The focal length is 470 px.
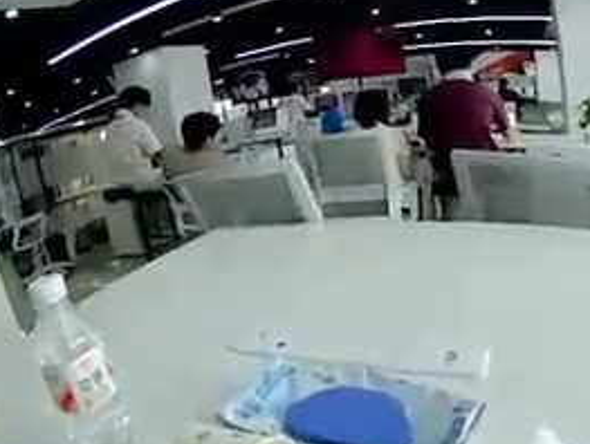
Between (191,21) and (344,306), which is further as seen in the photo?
(191,21)

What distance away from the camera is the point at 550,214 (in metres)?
1.036

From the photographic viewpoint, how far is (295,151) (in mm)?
3603

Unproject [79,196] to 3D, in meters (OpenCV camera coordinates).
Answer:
(-2.300, -0.385, 4.832)

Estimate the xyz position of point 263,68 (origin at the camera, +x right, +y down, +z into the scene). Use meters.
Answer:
(-0.267, -1.420, 4.199)

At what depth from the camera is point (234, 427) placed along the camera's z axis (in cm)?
37.6

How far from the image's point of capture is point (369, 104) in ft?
10.400

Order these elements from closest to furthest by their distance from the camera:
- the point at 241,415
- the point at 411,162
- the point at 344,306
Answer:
the point at 241,415 → the point at 344,306 → the point at 411,162

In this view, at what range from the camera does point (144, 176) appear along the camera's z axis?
11.777ft

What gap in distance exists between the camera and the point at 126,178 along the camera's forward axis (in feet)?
12.022

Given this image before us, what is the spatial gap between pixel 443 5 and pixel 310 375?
6.123 m

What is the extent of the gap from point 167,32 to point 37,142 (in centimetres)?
210.0

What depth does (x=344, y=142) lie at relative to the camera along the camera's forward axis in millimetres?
2733

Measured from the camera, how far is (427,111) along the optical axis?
8.538 ft

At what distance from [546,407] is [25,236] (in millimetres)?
5039

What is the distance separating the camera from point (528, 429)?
338 millimetres

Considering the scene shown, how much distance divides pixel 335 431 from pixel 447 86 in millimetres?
2488

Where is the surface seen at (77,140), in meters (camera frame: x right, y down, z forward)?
(-2.570, -1.123, 5.335)

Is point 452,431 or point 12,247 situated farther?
point 12,247

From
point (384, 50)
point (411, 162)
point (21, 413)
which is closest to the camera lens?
point (21, 413)

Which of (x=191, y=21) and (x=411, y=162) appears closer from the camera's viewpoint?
(x=411, y=162)

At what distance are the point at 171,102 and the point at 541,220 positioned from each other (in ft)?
16.516

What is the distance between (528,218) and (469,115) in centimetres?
151.0
